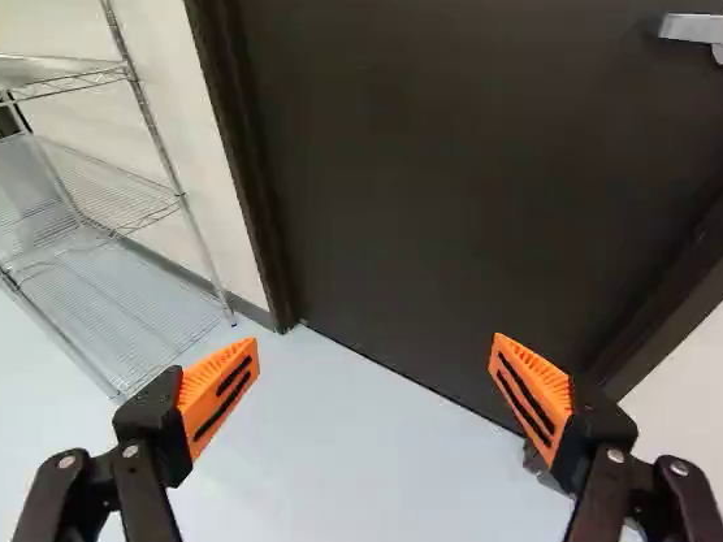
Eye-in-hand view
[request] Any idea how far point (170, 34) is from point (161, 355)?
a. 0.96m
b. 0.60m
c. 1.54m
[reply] a. 0.96m
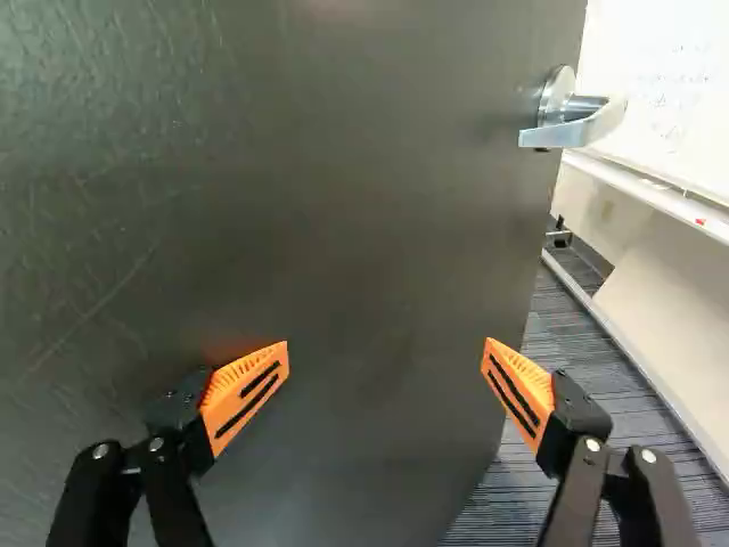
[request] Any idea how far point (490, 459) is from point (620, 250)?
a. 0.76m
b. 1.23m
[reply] b. 1.23m
